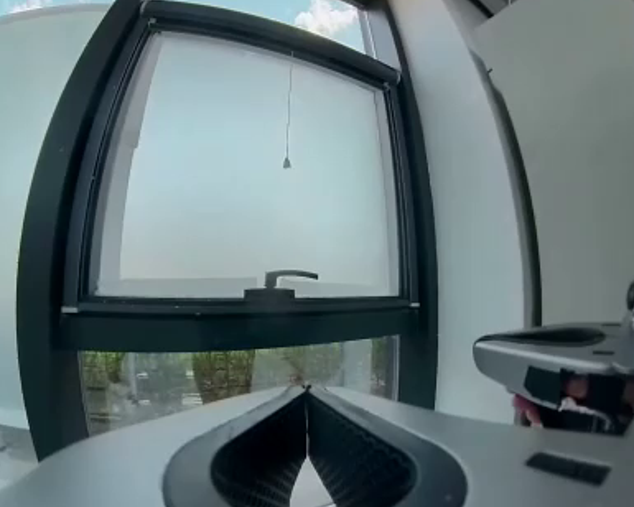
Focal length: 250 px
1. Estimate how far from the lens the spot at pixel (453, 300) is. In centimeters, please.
63.1
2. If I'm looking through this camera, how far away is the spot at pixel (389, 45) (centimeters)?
85.7
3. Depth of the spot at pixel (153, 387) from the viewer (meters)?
0.448
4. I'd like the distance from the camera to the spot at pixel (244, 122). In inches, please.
24.7
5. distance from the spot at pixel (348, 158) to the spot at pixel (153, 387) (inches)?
32.3
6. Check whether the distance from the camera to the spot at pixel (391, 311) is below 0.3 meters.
No
